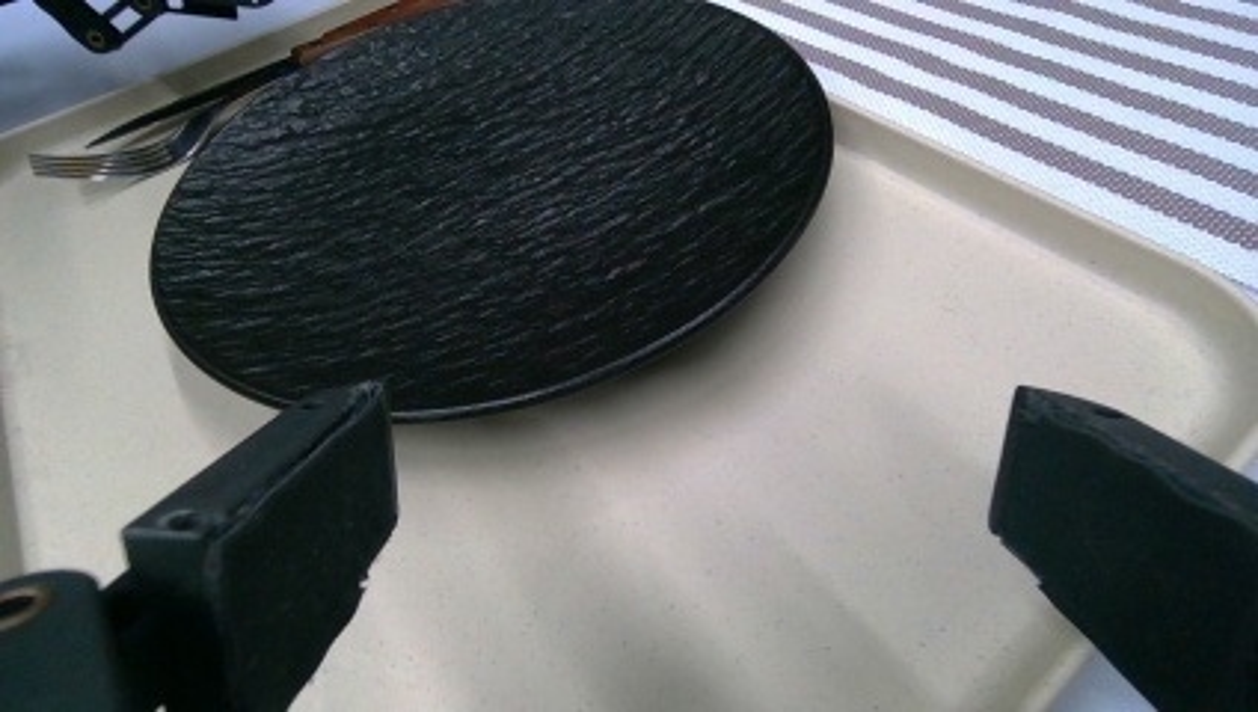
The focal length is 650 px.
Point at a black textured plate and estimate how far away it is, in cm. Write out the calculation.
Position in the image: (491, 191)
Edge pixels: (162, 314), (823, 93)
Size in pixels = sqrt((823 - 162)**2 + (314 - 93)**2) = 697 px
Physical size ~ 20.4 cm
Depth = focal length * physical size / size in pixels = 650 * 20.4 / 697 = 19.0 cm
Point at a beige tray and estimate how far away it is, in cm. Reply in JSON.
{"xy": [962, 253], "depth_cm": 17.9}
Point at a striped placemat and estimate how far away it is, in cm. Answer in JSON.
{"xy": [1096, 120], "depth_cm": 21.3}
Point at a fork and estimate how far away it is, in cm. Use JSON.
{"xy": [102, 158], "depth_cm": 26.5}
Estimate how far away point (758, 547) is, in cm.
13.8
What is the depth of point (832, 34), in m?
0.264
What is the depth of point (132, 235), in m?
0.235
